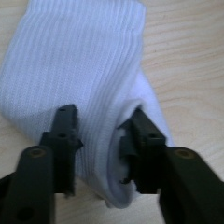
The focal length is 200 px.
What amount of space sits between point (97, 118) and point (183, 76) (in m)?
0.08

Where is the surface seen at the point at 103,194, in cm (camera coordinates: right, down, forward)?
(-0.4, 3.7, 9.2)

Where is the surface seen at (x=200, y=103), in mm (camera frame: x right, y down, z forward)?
(58, -6, 147)

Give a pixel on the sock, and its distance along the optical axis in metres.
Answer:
[78,61], 0.097 metres

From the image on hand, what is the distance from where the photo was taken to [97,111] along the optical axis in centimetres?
9.3

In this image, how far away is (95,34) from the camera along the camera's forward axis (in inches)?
4.00

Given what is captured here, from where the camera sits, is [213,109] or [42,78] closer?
[42,78]

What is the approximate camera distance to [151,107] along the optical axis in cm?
10.3

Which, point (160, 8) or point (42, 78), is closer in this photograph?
point (42, 78)

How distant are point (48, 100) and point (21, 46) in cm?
3.0

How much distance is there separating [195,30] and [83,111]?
11.0cm

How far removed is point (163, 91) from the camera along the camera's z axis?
0.461ft

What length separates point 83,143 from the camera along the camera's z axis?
92 millimetres

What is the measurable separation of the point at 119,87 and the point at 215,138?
3.45 inches

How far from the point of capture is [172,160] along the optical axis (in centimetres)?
7.0

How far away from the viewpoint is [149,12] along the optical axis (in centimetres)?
14.6

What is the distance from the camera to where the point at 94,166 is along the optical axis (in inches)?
3.48
